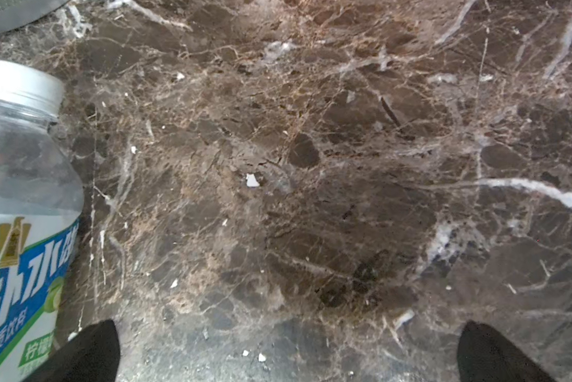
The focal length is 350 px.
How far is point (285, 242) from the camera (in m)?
0.18
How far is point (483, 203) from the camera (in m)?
0.17
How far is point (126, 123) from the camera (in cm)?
19.4
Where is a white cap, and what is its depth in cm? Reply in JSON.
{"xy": [13, 83], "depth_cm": 15.4}
